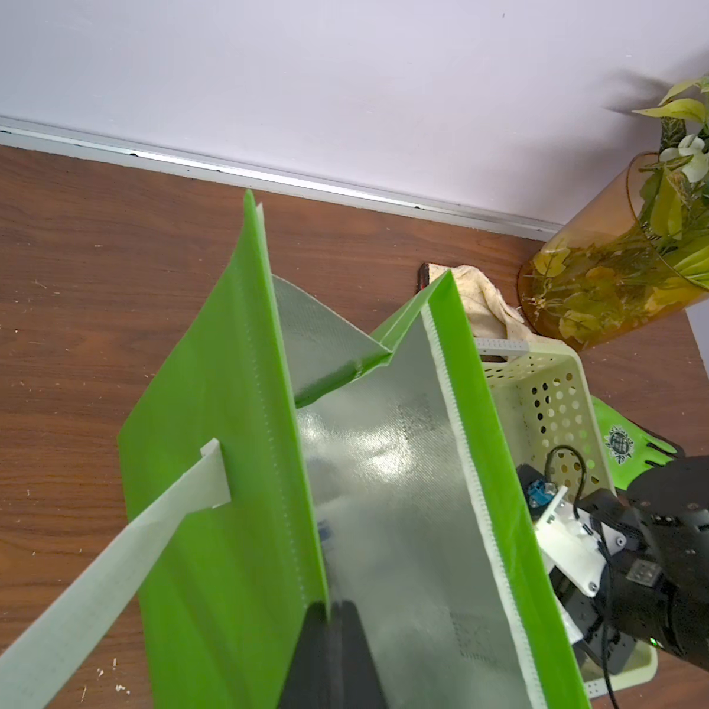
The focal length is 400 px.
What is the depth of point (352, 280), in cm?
48.6
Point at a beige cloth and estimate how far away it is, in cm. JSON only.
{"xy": [494, 321], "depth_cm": 50.2}
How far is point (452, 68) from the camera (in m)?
0.41
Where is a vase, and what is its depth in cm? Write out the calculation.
Position in the image: (597, 284)
Opposite edges: (580, 211), (630, 330)
Size in pixels = sqrt((630 - 580)^2 + (330 - 211)^2) = 129 px
Physical size: about 14.6 cm
Depth = focal length * physical size / size in pixels = 400 * 14.6 / 129 = 45.3 cm
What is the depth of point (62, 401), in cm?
35.3
